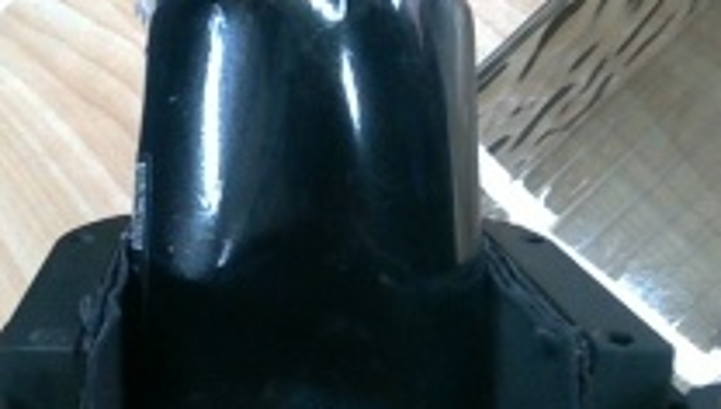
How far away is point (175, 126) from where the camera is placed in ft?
0.277

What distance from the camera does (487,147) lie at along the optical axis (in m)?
0.214

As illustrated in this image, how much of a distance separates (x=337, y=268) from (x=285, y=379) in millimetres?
13

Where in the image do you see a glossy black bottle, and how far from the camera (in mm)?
(299, 143), 82 mm

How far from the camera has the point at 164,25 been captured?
8.7 centimetres

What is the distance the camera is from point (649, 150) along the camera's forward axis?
0.242 metres

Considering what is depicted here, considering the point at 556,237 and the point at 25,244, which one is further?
the point at 25,244

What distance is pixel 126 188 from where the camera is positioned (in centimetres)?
28.5

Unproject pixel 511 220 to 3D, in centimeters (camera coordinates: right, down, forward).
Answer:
(4.5, 0.5, 24.5)

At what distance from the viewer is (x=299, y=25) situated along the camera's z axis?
0.083 meters

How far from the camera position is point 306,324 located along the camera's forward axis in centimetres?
8.1

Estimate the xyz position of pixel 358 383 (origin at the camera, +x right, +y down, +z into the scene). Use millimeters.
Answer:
(0, 19, 80)

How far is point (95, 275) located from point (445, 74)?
46mm

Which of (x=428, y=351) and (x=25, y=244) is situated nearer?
(x=428, y=351)

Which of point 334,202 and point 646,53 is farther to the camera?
point 646,53

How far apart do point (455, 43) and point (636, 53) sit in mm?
168

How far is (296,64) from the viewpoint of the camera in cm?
8.3
